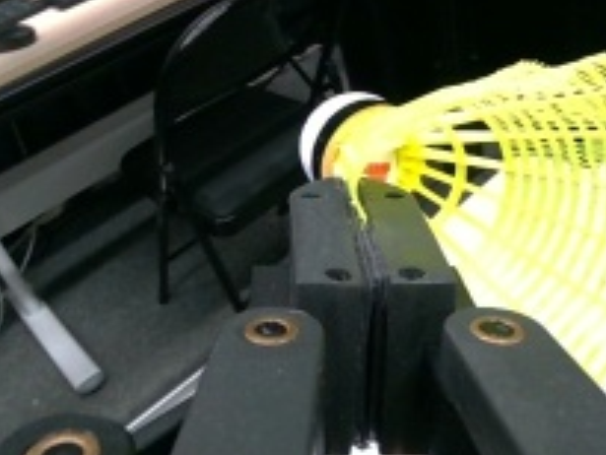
(1) Camera distance of pixel (480, 373) (inches)? Leave out the unit.
Solution: 3
(2) What's the distance to the folding chair at (249, 131) from the camera position (inches)? Leave out the unit.
Solution: 54
(3) For this image, is the camera closer to pixel (164, 36) or not, when compared with pixel (140, 128)? (yes/no)
Solution: yes
(4) i need the depth for the desk at (45, 25)
Report lengths in inches. Leave out the unit.
Solution: 48
(5) Which is farther away in this picture, pixel (217, 282) or pixel (279, 358)?
Solution: pixel (217, 282)
(6) Depth of pixel (273, 60) from the viewer (inches)? Leave out the unit.
Solution: 47
(7) If you stretched a string from pixel (140, 128) straight to the folding chair at (249, 131), how long would it be (inches)? Leave out the unit.
Solution: 19
(8) At what distance from the camera does pixel (338, 338) appear (inches)? Leave out the unit.
Solution: 3
